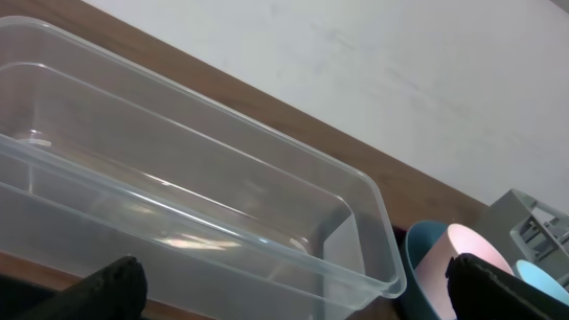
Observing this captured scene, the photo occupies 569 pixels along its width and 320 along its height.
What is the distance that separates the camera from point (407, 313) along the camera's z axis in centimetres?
32.5

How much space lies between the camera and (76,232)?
204 millimetres

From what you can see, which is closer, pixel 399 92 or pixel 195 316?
pixel 195 316

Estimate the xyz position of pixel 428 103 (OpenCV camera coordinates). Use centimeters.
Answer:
(25.9, -10.2, 60.0)

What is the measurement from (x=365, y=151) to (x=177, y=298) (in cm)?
46.1

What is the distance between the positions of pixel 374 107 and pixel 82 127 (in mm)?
464

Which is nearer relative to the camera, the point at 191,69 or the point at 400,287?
the point at 400,287

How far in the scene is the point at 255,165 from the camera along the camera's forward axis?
1.041 ft

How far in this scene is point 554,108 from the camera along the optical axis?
592mm

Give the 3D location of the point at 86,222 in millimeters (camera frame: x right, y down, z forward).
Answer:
(-114, 36, 198)

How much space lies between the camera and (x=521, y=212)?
49.5 cm

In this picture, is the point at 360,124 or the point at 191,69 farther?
the point at 360,124

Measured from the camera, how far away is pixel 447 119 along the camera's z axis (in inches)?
24.18

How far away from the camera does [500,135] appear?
625 mm

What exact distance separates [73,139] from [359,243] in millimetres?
268

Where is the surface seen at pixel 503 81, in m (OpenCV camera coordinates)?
(0.380, -0.137, 0.571)

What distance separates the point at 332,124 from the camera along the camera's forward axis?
0.633 meters

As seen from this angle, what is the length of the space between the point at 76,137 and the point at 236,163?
14.4 cm

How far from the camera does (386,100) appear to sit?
0.602 metres

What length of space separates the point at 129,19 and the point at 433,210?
23.43 inches

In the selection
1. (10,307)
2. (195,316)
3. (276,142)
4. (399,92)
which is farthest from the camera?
(399,92)

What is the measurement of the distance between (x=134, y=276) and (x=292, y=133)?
1.491 ft

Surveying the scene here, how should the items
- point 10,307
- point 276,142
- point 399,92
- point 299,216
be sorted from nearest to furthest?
point 10,307 → point 276,142 → point 299,216 → point 399,92
